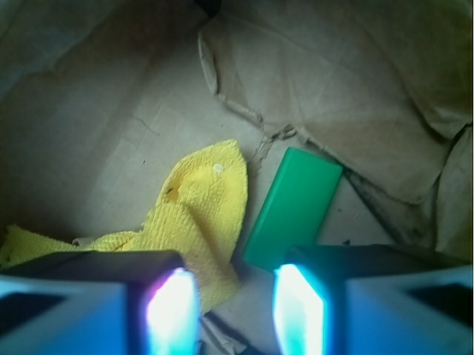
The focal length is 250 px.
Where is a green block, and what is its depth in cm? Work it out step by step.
Pixel: (297, 203)
Endpoints: (269, 270), (316, 157)
Apparent size = sqrt((316 - 269)^2 + (270 - 157)^2) = 122 px
Actual size ≈ 6.1 cm
Distance from the camera = focal length * actual size / apparent size = 250 * 6.1 / 122 = 12.5 cm
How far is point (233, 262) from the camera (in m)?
0.133
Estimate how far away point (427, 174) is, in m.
0.116
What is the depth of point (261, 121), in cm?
13.3
